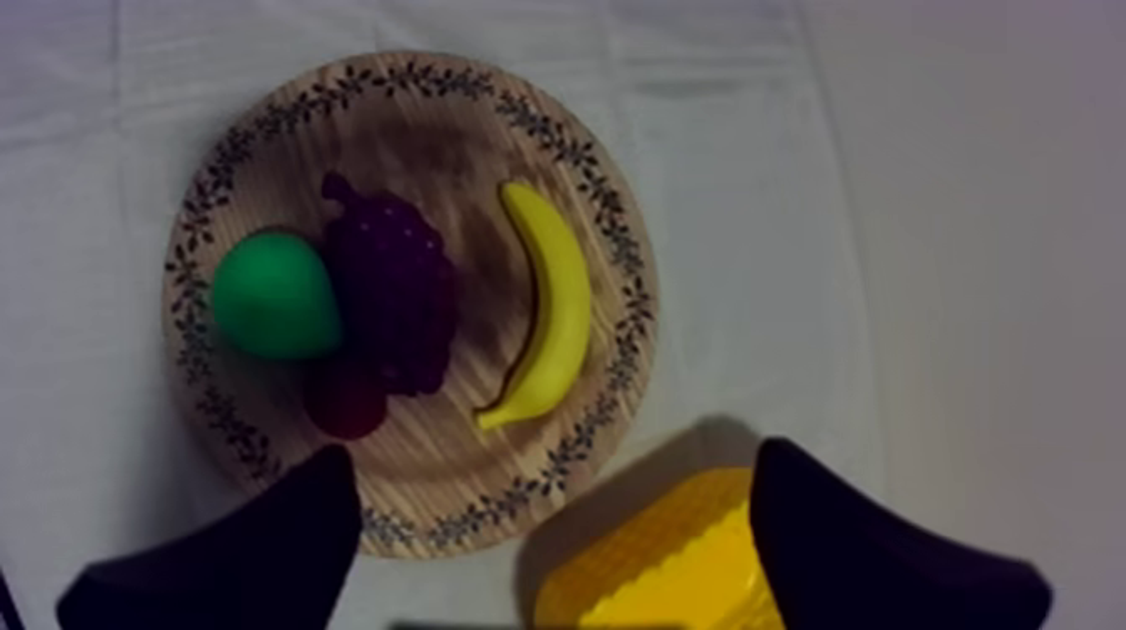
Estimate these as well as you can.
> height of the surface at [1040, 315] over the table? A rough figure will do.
Its height is 155 millimeters.
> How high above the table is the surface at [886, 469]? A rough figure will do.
It's 0 millimeters up.
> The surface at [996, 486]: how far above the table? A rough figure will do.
Its height is 108 millimeters.
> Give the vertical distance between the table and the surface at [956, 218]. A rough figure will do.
It's 93 millimeters up.
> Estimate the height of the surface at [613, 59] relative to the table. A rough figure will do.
It's 0 millimeters up.
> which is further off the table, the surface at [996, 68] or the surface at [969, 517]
The surface at [996, 68] is higher.
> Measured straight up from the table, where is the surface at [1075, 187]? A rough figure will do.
Its height is 200 millimeters.
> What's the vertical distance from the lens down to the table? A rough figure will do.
The camera is at 382 millimeters.
